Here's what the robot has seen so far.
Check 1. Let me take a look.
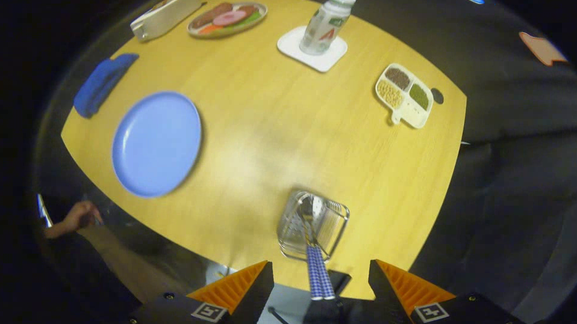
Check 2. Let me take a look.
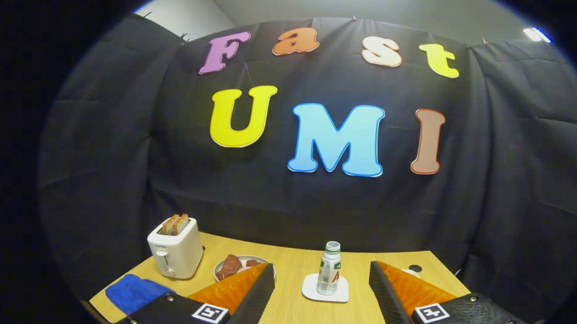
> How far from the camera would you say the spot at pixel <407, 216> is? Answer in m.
0.670 m
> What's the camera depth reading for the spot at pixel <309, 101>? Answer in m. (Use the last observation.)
0.753 m
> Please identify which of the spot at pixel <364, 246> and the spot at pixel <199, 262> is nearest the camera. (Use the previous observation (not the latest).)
the spot at pixel <364, 246>
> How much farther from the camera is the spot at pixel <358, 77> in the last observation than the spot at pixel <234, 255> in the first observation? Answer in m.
0.390 m
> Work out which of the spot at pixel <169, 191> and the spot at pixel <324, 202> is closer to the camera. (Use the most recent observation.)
the spot at pixel <324, 202>
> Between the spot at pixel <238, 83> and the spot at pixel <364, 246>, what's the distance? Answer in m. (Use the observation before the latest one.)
0.460 m
